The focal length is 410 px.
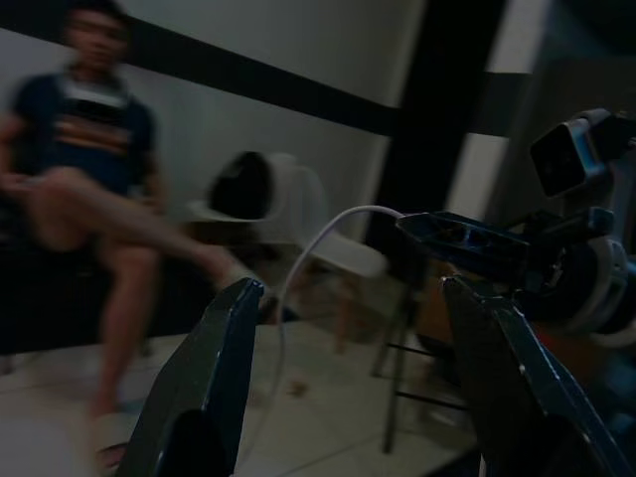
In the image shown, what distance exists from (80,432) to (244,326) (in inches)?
42.62

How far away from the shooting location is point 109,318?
98.4 centimetres

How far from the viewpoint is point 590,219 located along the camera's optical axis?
206 millimetres

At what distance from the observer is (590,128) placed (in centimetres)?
24.4

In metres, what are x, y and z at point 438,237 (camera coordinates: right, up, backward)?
(0.070, 0.000, -0.242)

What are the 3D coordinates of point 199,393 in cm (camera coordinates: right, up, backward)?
(-2.1, -2.7, -6.8)

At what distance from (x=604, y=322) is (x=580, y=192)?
0.080 m

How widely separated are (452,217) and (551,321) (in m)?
0.083

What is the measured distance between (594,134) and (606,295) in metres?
0.097

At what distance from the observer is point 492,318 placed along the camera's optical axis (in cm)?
8.4

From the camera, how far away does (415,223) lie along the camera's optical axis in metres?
0.247

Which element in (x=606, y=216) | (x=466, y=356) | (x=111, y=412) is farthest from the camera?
(x=111, y=412)

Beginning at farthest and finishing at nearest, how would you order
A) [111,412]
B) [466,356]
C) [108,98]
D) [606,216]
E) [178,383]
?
[108,98] → [111,412] → [606,216] → [466,356] → [178,383]

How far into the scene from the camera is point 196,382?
0.229 ft

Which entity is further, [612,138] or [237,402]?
[612,138]

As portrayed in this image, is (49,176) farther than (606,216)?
Yes

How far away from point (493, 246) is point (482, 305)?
151 millimetres

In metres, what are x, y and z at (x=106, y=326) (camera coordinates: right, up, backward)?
(-0.533, -0.221, -0.985)

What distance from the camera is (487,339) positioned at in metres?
0.084

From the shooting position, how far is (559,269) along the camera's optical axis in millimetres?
225

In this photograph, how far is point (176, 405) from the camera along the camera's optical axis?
6.6 centimetres

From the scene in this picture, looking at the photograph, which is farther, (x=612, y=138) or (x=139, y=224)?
(x=139, y=224)

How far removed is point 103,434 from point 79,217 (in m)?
0.518
